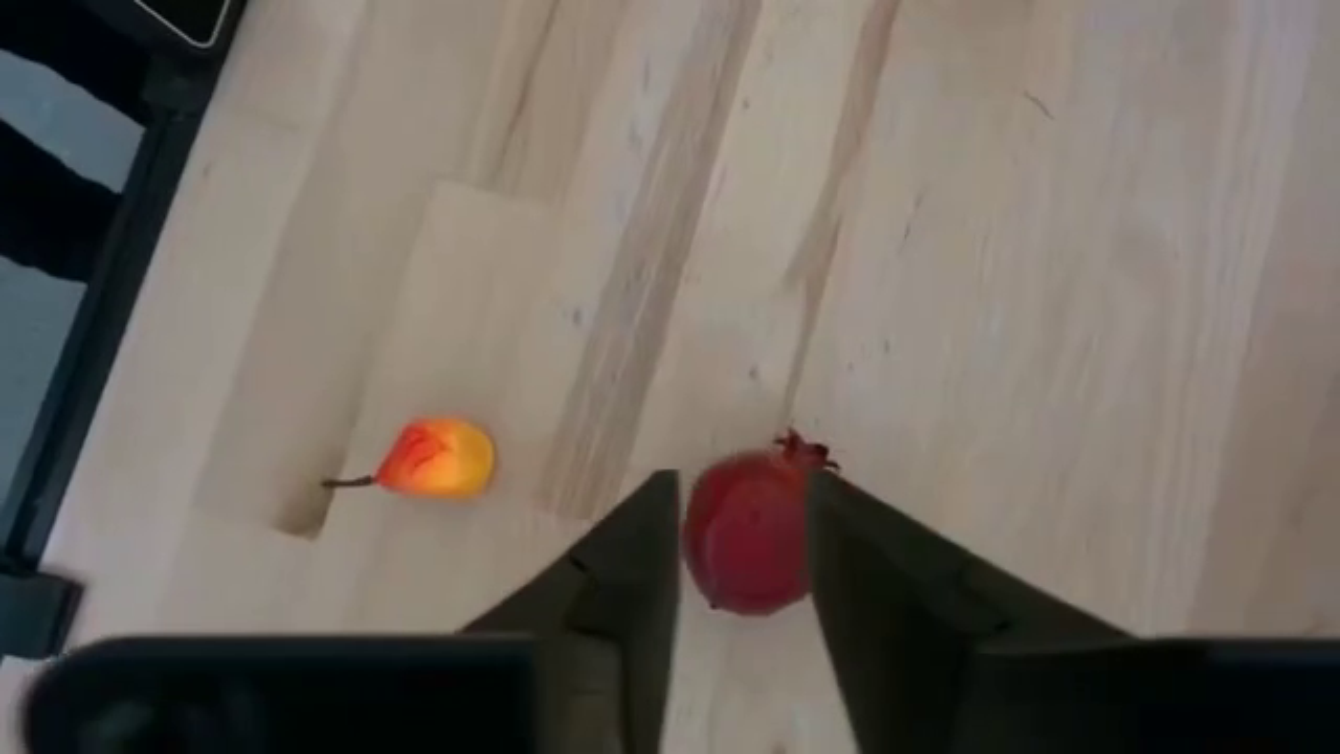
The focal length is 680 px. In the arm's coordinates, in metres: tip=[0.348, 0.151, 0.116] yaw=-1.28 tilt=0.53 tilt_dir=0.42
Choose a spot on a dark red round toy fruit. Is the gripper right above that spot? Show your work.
Dark red round toy fruit: at (748, 530)
Spot straight below the gripper: (732, 494)
Error right in the picture: about 0.004 m
Error up in the picture: about -0.010 m
Picture right, in the arm's axes = (cos(yaw), sin(yaw)) = (cos(-1.28), sin(-1.28)) = (0.287, -0.958)
Picture up, in the arm's axes = (-sin(yaw), cos(yaw)) = (0.958, 0.287)
Move = error right * picture right + error up * picture up = 0.004 * (0.287, -0.958) + (-0.010) * (0.958, 0.287) = (-0.008, -0.007) m
Goal = tip + move = (0.348, 0.151) + (-0.008, -0.007) = (0.340, 0.144) m
Distance to move = sqrt((-0.008)^2 + (-0.007)^2) = 0.011 m
Lined up (within 0.02 m)? 0.011 < 0.02, so yes
